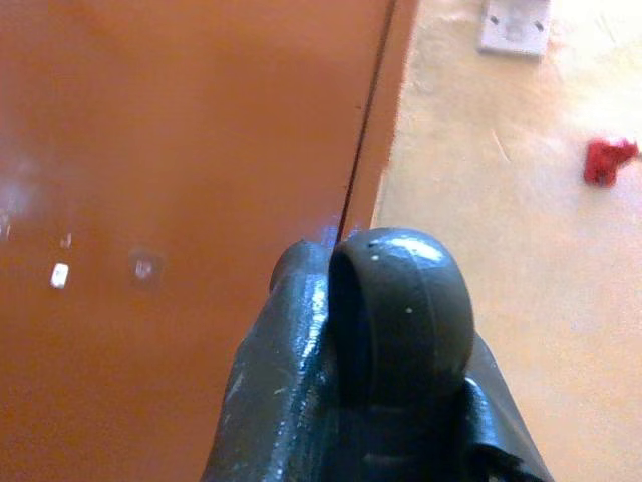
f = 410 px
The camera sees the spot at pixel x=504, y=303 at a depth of 21 inches.
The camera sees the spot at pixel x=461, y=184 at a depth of 22 inches.
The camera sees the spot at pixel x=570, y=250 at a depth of 21 inches.
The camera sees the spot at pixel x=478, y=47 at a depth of 22 inches.
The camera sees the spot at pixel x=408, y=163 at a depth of 22 inches.
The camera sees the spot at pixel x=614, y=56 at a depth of 22 inches.
